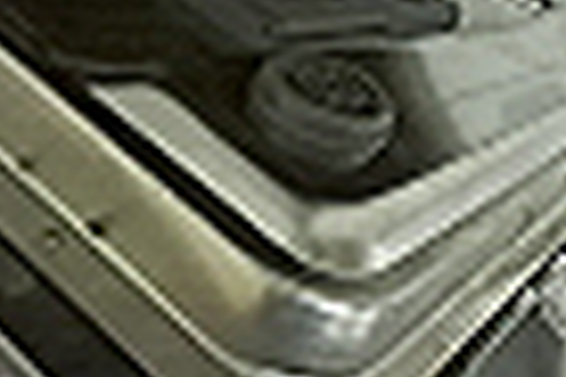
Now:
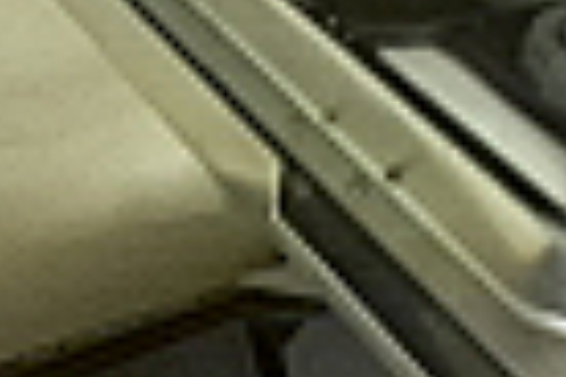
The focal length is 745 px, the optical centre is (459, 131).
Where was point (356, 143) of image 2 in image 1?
[55, 191]
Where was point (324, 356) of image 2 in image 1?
out of view
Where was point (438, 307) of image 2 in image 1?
[135, 366]
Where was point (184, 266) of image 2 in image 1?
out of view
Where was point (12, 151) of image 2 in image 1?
out of view
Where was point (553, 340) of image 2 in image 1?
out of view
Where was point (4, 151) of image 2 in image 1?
out of view
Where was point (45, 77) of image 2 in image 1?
out of view
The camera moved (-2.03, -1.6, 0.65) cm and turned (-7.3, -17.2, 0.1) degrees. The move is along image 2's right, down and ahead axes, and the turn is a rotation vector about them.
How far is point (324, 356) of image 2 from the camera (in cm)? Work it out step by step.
Same point in image 1: out of view, so can't triangulate
Estimated depth ≈ 72.6 cm
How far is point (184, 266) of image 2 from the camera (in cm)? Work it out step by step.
Same point in image 1: out of view, so can't triangulate
Estimated depth ≈ 90.4 cm
